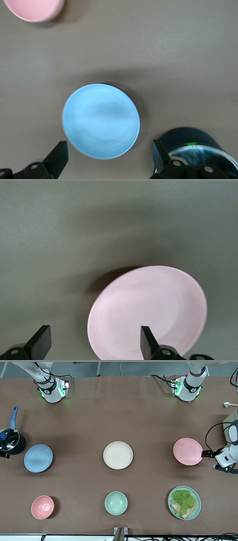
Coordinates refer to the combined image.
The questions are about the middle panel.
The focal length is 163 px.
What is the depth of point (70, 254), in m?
0.240
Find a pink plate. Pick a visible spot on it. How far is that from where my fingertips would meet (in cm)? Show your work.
Where the fingertips would meet: pixel (95, 336), depth ≈ 16.4 cm
Pink plate: pixel (148, 315), depth ≈ 28.6 cm
Forward = object depth − fingertip depth = 28.6 − 16.4 = 12.2 cm
Right of the fingertips ≈ 8.6 cm
Down from the fingertips ≈ 0.9 cm
Straight-line distance = √(forward² + right² + down²) = √(12.2² + 8.6² + 0.9²) = 15.0 cm
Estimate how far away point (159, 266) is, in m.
0.229
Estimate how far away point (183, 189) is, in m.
0.230
